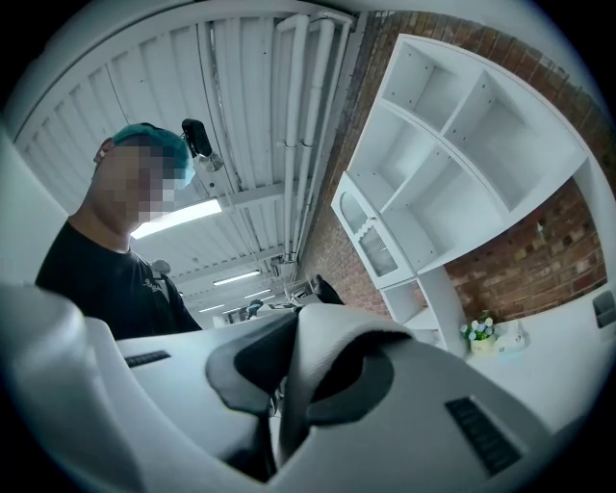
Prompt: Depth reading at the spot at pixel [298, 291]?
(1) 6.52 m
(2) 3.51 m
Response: 2

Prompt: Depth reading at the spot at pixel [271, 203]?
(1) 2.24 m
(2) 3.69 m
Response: 1

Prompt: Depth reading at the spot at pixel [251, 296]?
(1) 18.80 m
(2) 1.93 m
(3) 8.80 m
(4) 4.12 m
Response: 4

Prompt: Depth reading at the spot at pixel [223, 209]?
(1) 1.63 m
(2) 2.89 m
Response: 1

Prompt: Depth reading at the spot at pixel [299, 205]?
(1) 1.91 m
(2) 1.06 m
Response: 1

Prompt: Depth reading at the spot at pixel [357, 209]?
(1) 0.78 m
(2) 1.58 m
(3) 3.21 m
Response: 1

